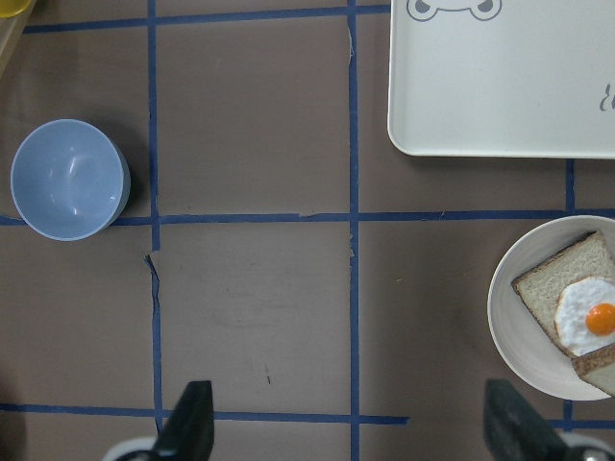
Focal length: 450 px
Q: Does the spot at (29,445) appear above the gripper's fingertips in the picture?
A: No
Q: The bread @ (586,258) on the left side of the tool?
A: No
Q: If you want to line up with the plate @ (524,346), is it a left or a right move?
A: right
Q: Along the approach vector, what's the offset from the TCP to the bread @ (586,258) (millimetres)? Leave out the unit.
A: 323
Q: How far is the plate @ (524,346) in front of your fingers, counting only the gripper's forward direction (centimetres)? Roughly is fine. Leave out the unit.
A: 33
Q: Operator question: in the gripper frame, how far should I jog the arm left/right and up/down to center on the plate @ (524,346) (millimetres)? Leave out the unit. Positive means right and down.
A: 227, 110
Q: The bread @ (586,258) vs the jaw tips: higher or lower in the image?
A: Higher
